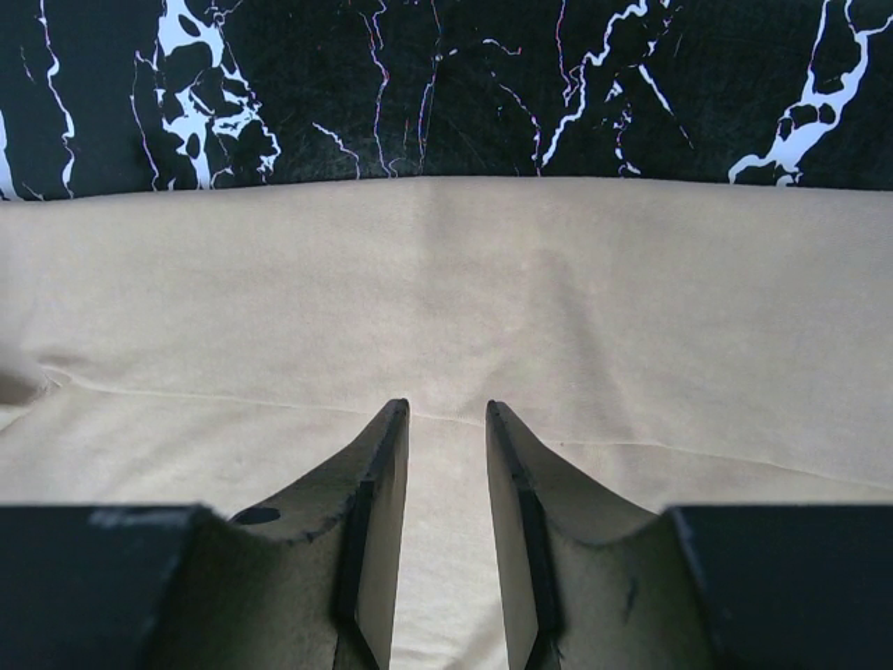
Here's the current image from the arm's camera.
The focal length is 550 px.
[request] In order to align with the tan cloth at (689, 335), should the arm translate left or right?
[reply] Right.
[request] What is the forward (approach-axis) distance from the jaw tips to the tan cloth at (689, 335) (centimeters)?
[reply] Approximately 4.9 cm.
